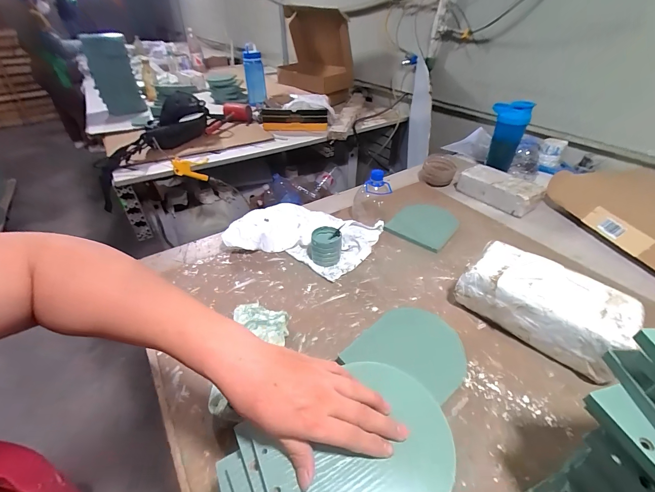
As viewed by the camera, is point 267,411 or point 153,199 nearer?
point 267,411

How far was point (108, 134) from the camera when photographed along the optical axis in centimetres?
146.9

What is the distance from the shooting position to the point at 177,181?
7.917 ft

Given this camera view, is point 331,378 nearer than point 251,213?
Yes

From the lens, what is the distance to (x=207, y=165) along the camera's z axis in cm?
122.9

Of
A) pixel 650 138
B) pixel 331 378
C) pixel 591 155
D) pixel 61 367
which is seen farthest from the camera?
pixel 61 367

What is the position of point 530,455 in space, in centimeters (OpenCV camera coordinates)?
(26.3, 27.0, 39.4)

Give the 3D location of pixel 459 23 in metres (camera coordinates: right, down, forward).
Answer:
(0.511, -0.861, 1.176)

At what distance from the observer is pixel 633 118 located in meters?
1.193

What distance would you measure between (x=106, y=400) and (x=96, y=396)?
59 millimetres

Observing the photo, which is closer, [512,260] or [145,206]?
[512,260]

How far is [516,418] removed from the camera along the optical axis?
428 millimetres

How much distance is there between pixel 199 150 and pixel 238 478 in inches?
50.13

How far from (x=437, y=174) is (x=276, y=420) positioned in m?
0.902

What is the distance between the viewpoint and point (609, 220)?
0.739 metres

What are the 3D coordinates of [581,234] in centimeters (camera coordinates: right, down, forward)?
(64.2, -2.9, 77.0)

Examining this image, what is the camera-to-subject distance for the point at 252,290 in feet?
1.997

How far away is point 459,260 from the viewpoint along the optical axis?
0.680 m

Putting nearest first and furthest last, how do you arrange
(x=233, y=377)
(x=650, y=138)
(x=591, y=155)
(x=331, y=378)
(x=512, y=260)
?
(x=233, y=377)
(x=331, y=378)
(x=512, y=260)
(x=591, y=155)
(x=650, y=138)

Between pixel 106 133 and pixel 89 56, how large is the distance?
518 millimetres

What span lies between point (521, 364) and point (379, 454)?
0.356 m

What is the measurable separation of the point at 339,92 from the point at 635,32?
4.054 feet

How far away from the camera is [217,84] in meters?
1.974
